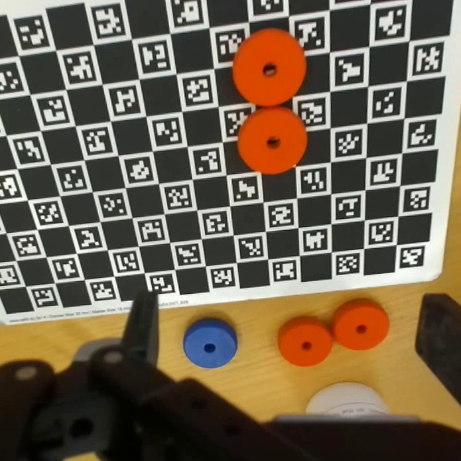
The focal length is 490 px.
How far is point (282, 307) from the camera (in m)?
0.33
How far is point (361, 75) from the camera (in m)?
0.26
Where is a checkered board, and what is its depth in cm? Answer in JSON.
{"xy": [79, 110], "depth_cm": 26.6}
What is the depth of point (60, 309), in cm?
32.9
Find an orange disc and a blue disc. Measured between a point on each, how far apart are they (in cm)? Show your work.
Orange disc: at (268, 67), depth ~ 24.8 cm
Blue disc: at (209, 345), depth ~ 34.2 cm
Gap in the image plane ~ 16.5 cm
Depth gap = 34.2 - 24.8 = 9.4 cm
Straight-line distance = sqrt(gap in the image plane**2 + depth gap**2) = sqrt(16.5**2 + 9.4**2) = 19.0 cm
